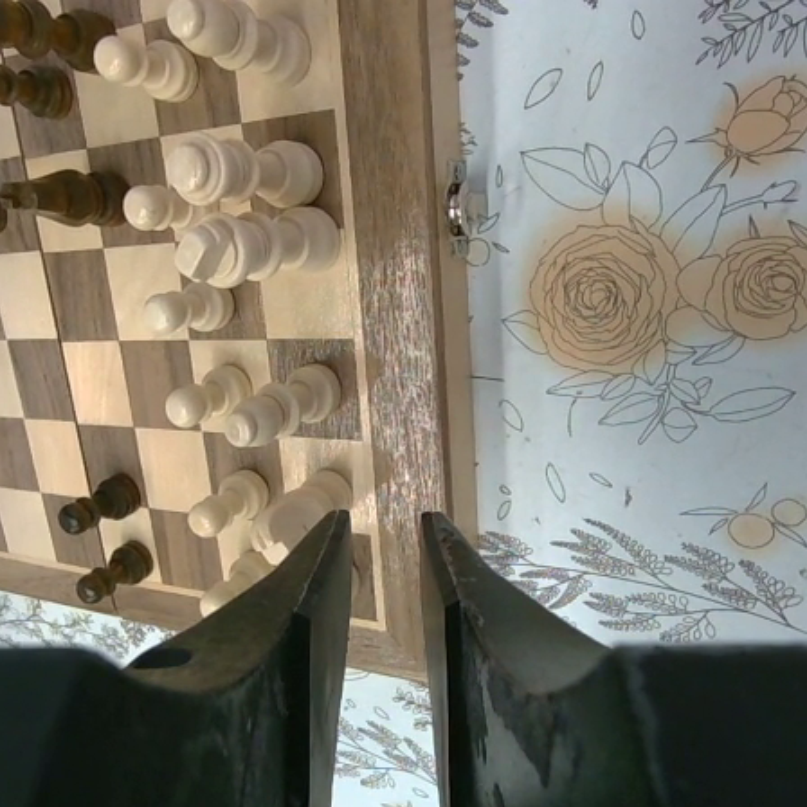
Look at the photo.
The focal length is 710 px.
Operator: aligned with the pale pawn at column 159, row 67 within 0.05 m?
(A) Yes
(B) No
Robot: B
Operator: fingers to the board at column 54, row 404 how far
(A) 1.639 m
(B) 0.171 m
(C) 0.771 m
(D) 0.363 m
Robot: B
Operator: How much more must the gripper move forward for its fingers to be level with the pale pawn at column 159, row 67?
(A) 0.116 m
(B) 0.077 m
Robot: A
